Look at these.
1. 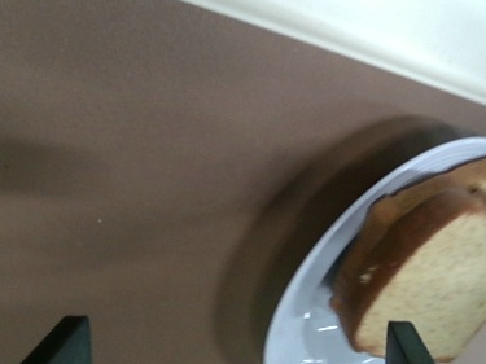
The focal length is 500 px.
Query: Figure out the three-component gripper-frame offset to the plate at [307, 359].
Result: 3.5 centimeters right, then 8.6 centimeters down, then 16.2 centimeters forward.
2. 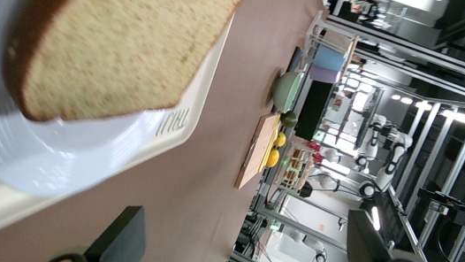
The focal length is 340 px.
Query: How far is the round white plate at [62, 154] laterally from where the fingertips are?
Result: 14.9 centimeters left.
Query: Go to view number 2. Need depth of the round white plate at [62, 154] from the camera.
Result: 26.2 centimeters.
